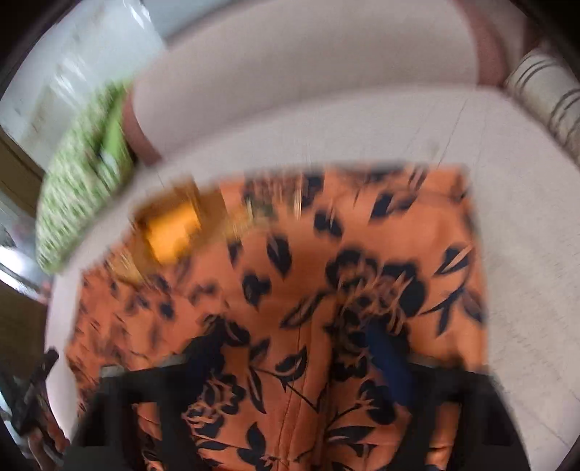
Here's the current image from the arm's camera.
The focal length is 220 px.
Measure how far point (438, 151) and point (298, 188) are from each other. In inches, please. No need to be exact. 6
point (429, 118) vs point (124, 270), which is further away point (124, 270)
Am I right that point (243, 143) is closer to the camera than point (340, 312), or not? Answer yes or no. No.
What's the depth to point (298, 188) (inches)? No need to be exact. 7
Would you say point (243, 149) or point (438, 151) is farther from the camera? point (243, 149)
